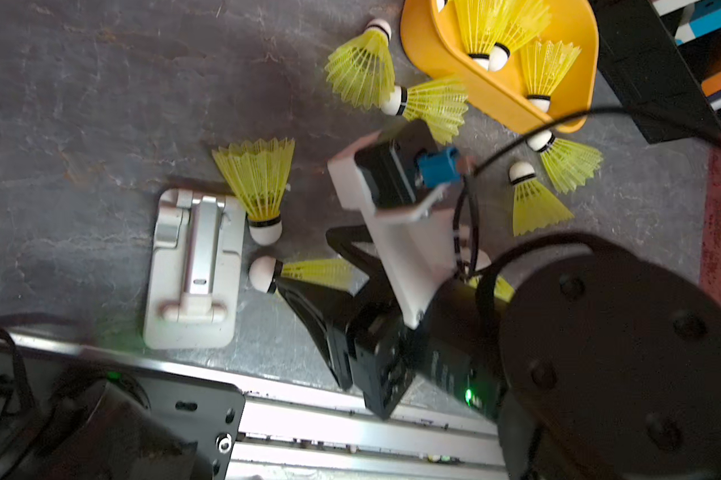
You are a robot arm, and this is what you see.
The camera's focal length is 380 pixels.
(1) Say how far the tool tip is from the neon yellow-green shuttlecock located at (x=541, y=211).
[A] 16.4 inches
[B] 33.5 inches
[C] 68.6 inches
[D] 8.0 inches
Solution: A
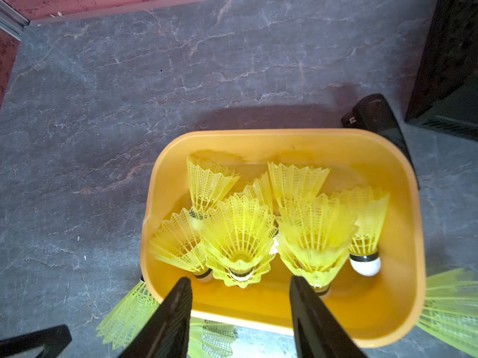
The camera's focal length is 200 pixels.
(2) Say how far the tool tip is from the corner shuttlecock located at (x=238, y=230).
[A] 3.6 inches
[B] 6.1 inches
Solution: A
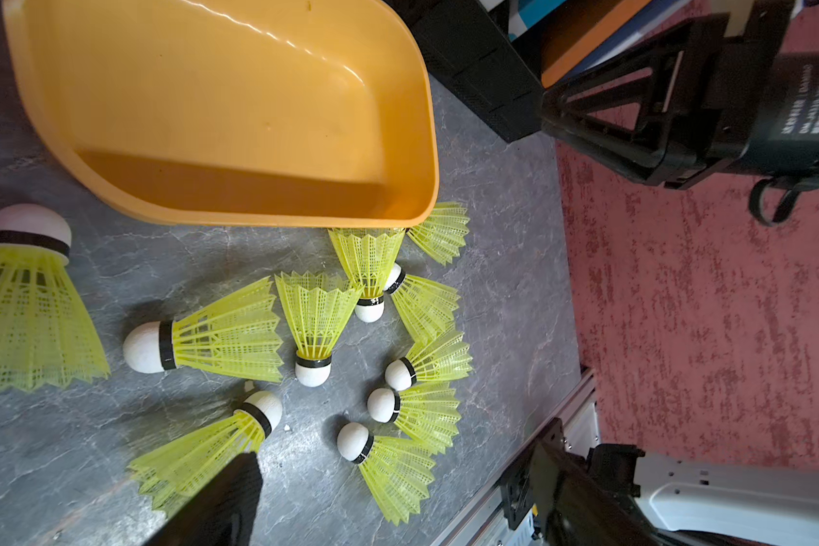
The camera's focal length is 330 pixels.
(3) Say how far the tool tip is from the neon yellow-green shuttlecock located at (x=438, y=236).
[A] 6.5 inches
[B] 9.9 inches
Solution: B
